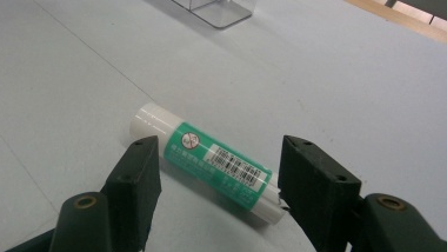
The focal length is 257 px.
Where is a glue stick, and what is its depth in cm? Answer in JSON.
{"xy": [210, 162], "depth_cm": 13.6}
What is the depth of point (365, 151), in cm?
18.3
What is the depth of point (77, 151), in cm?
15.8
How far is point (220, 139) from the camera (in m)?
0.175
